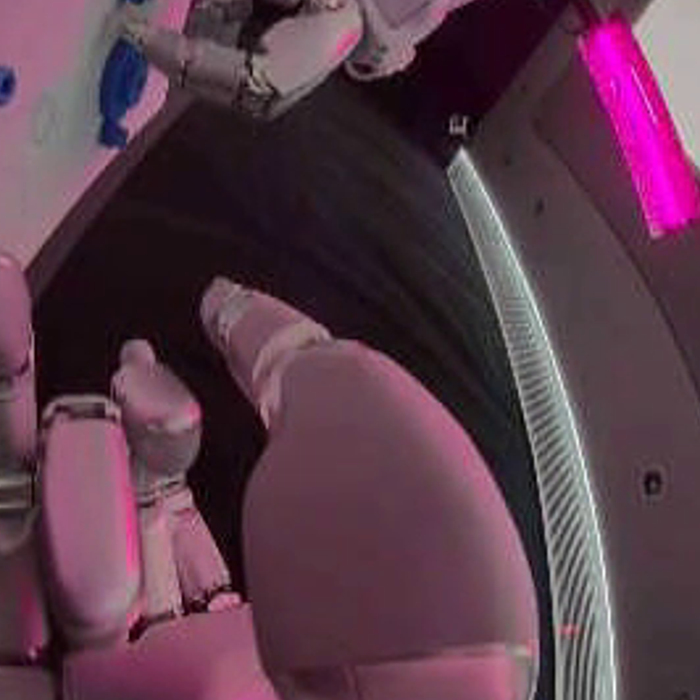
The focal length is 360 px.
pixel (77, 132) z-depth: 18.7 cm.
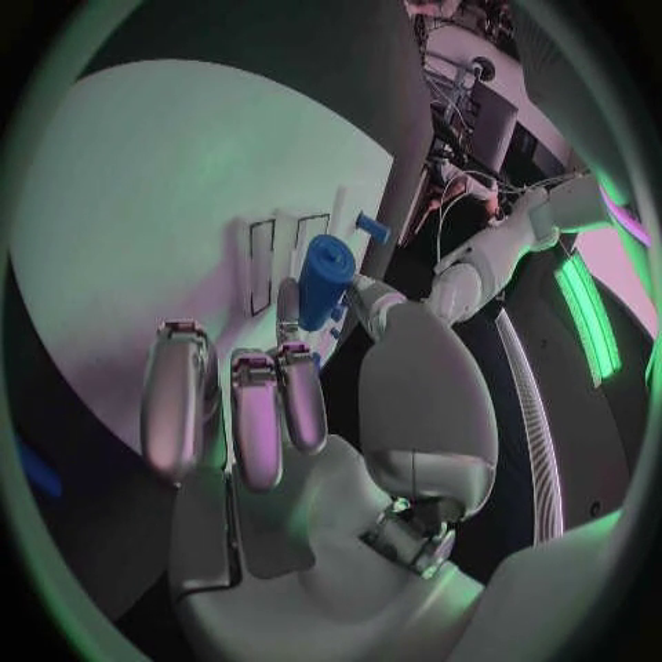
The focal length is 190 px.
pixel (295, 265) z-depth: 14.2 cm.
